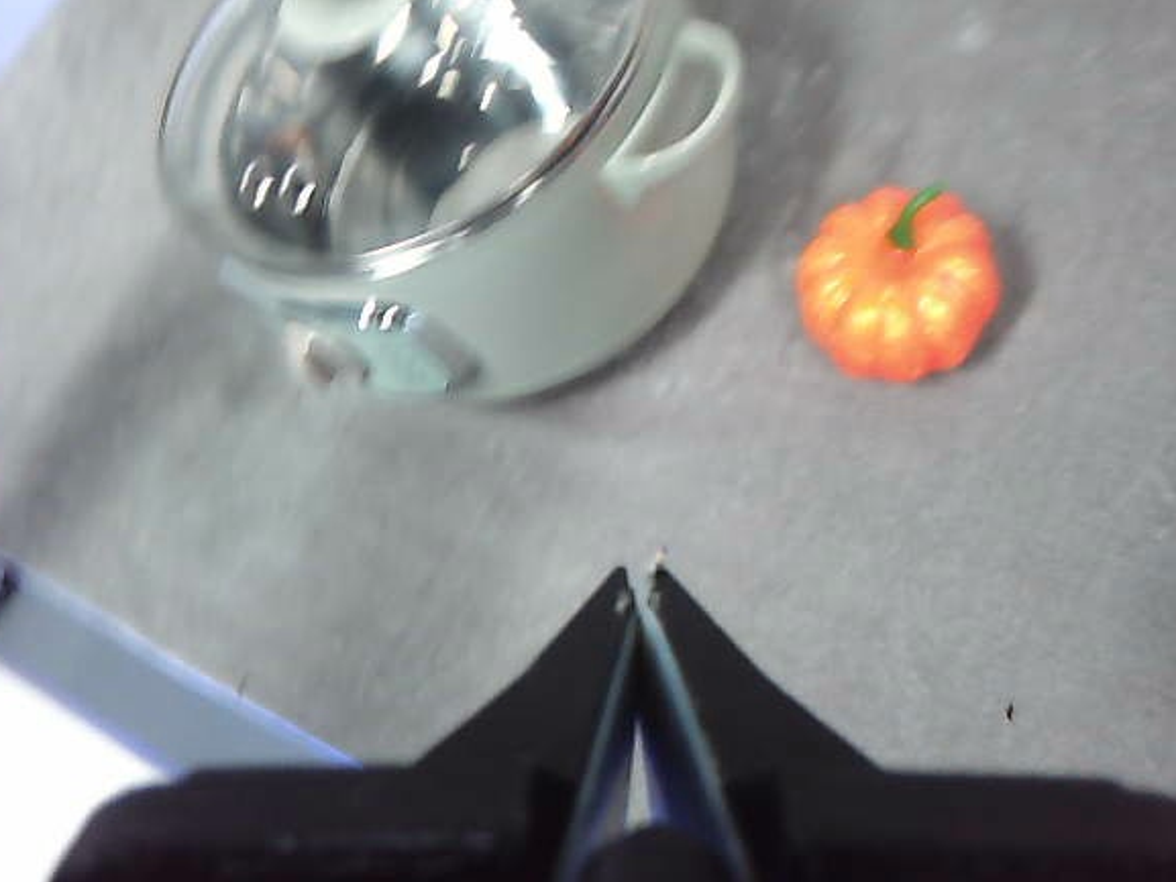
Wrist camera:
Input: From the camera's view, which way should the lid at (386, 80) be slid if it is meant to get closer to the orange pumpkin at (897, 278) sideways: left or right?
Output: Right
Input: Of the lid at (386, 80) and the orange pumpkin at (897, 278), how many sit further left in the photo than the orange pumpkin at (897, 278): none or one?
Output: One
